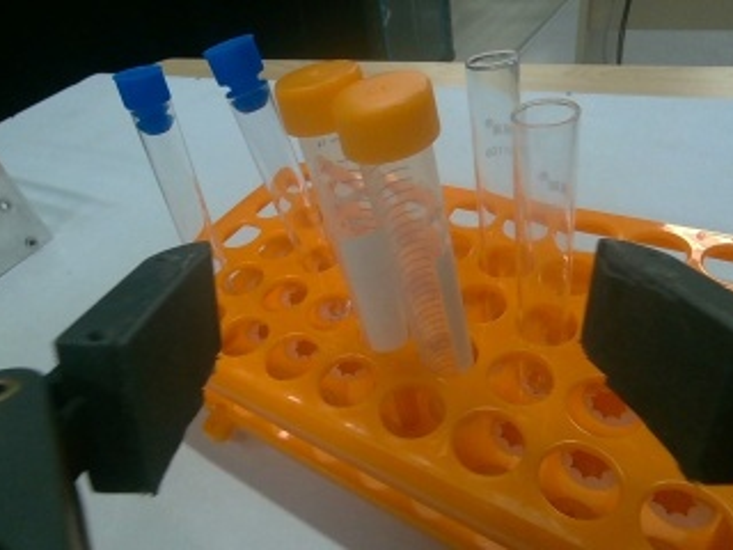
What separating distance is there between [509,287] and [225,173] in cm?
27.4

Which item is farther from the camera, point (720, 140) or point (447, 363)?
point (720, 140)

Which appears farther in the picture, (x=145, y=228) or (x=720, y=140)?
(x=145, y=228)

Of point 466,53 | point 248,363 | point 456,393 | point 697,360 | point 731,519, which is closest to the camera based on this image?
point 697,360

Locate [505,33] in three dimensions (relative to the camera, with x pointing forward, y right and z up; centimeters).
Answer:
(244.9, 68.5, 119.5)

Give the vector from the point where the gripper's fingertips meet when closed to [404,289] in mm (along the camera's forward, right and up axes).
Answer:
(25, 2, 2)

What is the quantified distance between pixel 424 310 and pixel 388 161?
0.149ft

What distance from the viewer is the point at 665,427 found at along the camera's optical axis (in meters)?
0.077

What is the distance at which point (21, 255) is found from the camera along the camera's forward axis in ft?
1.102

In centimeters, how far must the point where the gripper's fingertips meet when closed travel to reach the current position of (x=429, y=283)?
2.3

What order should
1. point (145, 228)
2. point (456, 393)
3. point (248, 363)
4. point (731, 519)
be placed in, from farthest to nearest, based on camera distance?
point (145, 228), point (248, 363), point (456, 393), point (731, 519)

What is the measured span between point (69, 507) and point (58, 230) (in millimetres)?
372

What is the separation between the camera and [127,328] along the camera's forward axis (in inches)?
2.67

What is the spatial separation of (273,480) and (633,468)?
0.400 ft

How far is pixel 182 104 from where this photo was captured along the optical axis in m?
0.507

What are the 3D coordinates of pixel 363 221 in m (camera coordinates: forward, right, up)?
(0.134, -0.001, 0.014)

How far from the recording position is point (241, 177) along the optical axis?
1.199ft

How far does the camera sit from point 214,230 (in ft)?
0.671

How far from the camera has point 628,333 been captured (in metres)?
0.083

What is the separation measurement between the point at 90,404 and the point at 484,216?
137mm

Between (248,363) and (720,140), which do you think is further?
(720,140)

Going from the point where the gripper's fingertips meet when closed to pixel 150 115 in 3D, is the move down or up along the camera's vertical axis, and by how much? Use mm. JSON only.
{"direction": "up", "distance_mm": 61}

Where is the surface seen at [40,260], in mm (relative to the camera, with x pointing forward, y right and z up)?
(334, -221, 10)

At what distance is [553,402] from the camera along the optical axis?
0.131 meters

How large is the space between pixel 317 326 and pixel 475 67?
9.5 cm

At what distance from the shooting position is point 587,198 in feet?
0.881

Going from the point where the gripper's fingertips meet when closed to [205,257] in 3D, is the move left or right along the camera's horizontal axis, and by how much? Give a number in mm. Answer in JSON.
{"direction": "left", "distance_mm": 38}
